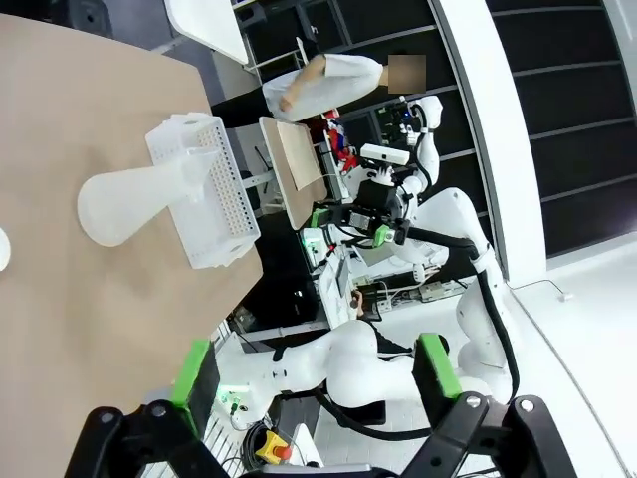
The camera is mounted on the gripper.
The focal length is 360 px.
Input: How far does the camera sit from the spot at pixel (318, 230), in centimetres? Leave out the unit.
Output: 197.1
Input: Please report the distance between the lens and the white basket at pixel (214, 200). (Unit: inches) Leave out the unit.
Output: 31.3
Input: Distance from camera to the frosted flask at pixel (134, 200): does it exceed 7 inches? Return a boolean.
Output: true
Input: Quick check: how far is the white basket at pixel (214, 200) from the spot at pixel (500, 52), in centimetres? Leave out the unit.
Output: 465.2
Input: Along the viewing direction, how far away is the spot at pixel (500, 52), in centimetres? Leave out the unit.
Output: 379.1
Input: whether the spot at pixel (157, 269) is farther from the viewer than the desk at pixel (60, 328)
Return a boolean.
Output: true
